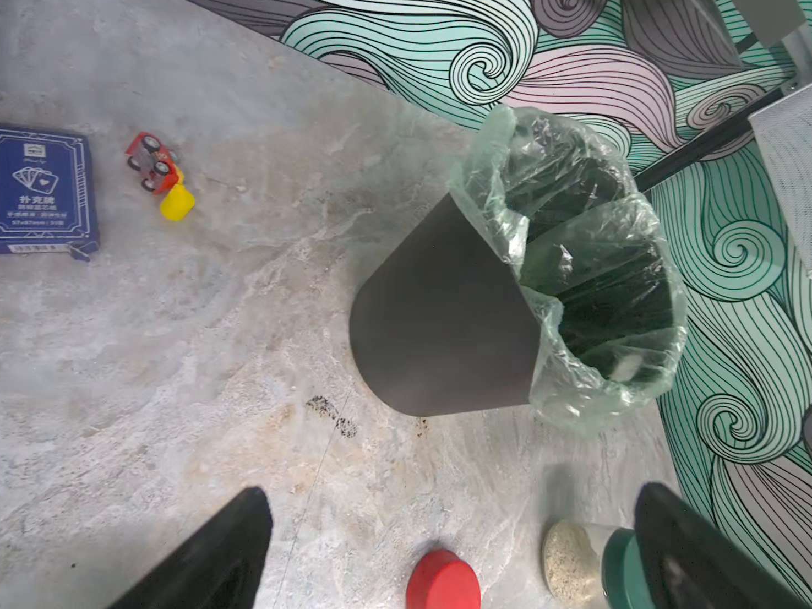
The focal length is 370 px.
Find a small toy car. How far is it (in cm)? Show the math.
Location: (152, 159)
Edges: (144, 188), (177, 163)
Apparent size = sqrt((177 - 144)^2 + (188 - 163)^2) = 41 px
Physical size ≈ 3.5 cm
Depth = focal length * physical size / apparent size = 370 * 3.5 / 41 = 31.6 cm
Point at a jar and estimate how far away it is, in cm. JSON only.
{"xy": [593, 563], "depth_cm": 40.6}
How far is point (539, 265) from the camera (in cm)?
38.7
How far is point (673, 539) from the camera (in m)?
0.080
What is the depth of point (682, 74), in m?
0.622
